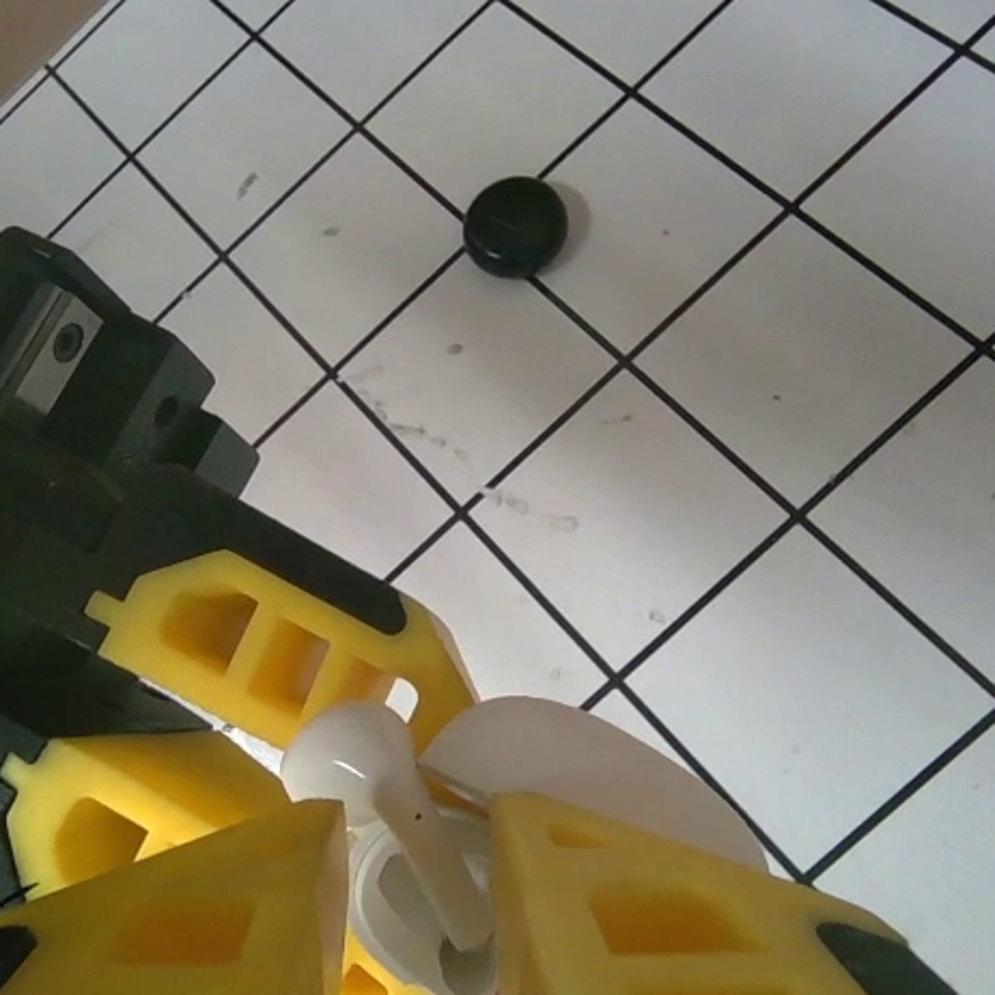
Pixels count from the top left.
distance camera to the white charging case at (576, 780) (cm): 9.5
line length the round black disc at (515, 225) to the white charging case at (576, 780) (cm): 34.4
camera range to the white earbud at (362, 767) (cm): 9.9
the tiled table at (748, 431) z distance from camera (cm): 36.0
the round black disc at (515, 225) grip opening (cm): 4.8
